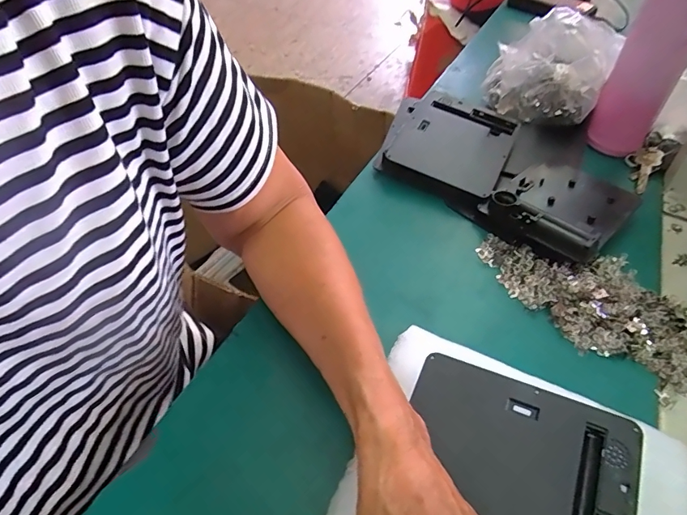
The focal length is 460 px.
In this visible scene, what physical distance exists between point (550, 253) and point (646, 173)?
216 millimetres

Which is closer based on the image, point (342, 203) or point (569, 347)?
point (569, 347)

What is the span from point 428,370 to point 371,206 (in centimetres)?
20.1

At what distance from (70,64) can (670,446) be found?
15.83 inches

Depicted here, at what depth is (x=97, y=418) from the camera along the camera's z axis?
1.062 feet

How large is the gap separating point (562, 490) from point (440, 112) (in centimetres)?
38.5

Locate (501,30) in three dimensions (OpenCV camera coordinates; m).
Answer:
(0.309, -0.443, 0.856)

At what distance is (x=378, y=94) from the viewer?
201.3cm

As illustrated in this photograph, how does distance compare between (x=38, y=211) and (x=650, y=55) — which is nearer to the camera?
(x=38, y=211)

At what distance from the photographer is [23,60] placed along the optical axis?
0.188m

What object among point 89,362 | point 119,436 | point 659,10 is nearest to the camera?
point 89,362

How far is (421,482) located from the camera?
223 mm

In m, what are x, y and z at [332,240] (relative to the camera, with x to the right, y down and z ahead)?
(-0.007, -0.013, 0.347)

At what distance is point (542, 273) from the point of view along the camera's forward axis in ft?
1.271

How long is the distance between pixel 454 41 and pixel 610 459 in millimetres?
1362

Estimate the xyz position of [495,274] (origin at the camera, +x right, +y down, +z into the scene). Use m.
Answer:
(0.135, 0.014, 0.401)

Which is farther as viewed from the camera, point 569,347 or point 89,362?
point 569,347

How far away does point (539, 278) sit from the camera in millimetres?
385

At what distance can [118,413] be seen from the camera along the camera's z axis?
34.4 cm

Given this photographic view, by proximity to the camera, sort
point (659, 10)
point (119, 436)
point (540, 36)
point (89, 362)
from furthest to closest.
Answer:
point (540, 36) > point (659, 10) > point (119, 436) > point (89, 362)

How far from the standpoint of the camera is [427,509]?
21.4cm

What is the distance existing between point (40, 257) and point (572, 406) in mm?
301

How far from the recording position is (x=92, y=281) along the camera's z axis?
0.244 metres
